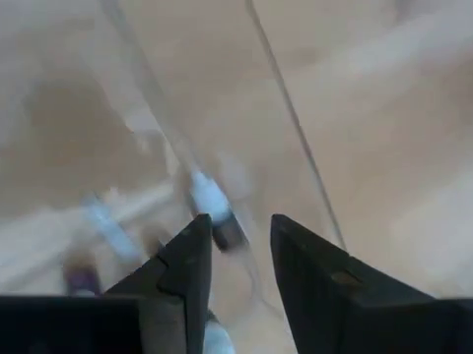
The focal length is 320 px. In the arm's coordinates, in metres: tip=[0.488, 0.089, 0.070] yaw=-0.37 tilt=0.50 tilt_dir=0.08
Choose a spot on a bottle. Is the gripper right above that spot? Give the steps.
Bottle: pixel (210, 206)
Going straight down, the gripper lands at: (167, 194)
Error right in the picture ≈ 0.017 m
Error up in the picture ≈ -0.005 m
Picture right, in the arm's axes = (cos(yaw), sin(yaw)) = (cos(-0.37), sin(-0.37)) = (0.932, -0.362)
Picture up, in the arm's axes = (-sin(yaw), cos(yaw)) = (0.362, 0.932)
Move = error right × picture right + error up × picture up = 0.017 × (0.932, -0.362) + (-0.005) × (0.362, 0.932) = (0.014, -0.011) m
Target = tip + move = (0.488, 0.089) + (0.014, -0.011) = (0.502, 0.078) m
Distance to move = √(0.014² + (-0.011)²) = 0.018 m
Lined up (within 0.02 m)? 0.018 < 0.02, so yes
